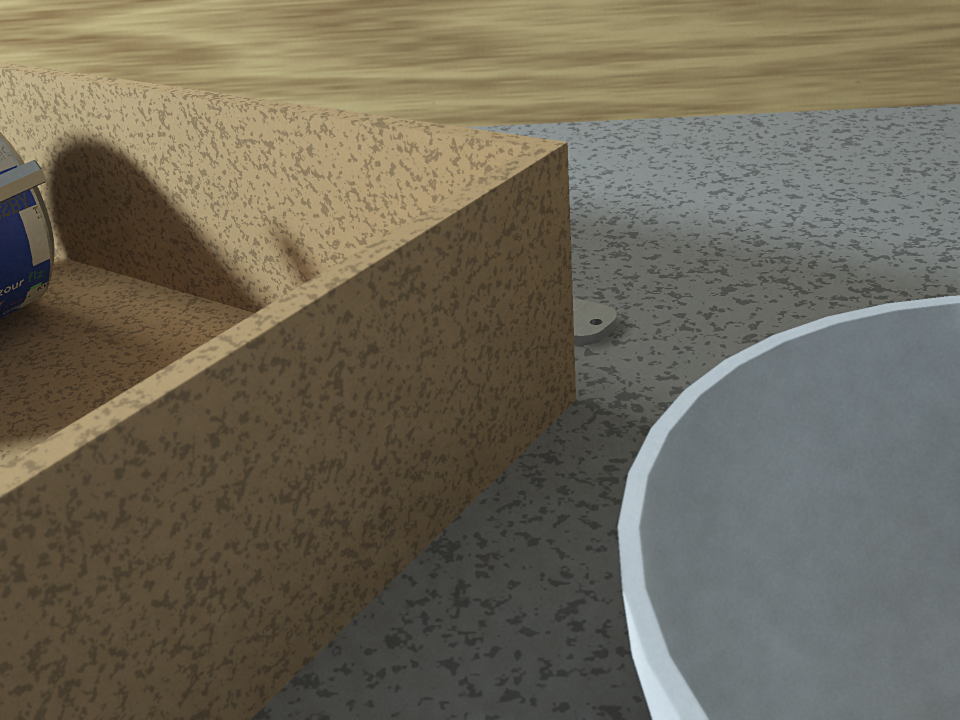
Operator: Depth estimate for pixel [826, 352], please. [m] Number only.
Robot: 0.198
Operator: Is distance camera to pixel [237, 691] smaller than 0.089m? (Y/N)
Robot: N
Operator: Next: pixel [488, 437] or pixel [200, 225], which is closer to the camera?
Robot: pixel [488, 437]
Operator: In the actual world, pixel [538, 343] is how far from pixel [488, 437] (m)? Number only.
Robot: 0.028
Operator: Pixel [538, 343] or pixel [603, 683], which one's closer?
Robot: pixel [603, 683]
